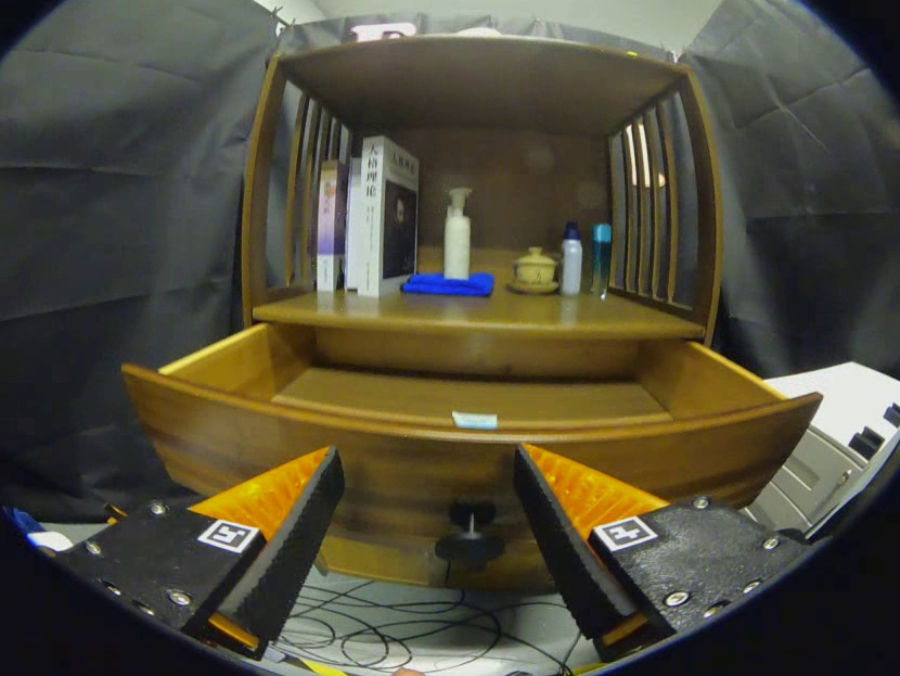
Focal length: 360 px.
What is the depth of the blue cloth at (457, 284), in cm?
54.8
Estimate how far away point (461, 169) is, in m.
0.633
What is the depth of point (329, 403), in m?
0.377
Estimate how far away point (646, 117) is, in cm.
39.3
